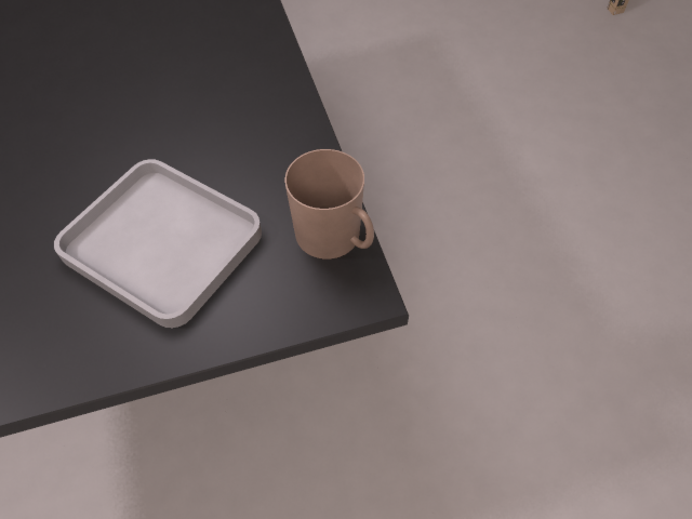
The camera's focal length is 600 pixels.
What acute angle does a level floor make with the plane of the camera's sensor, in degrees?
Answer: 33°
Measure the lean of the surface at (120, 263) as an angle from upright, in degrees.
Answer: 90°
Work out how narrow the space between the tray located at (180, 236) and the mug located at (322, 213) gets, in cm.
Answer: 5 cm
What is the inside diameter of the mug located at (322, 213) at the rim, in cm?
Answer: 10 cm
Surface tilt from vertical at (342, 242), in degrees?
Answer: 3°
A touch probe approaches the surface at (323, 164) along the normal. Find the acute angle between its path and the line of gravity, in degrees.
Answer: 88°
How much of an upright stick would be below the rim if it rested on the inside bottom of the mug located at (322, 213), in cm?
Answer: 11 cm
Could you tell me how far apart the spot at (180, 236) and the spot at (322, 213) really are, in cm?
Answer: 23 cm
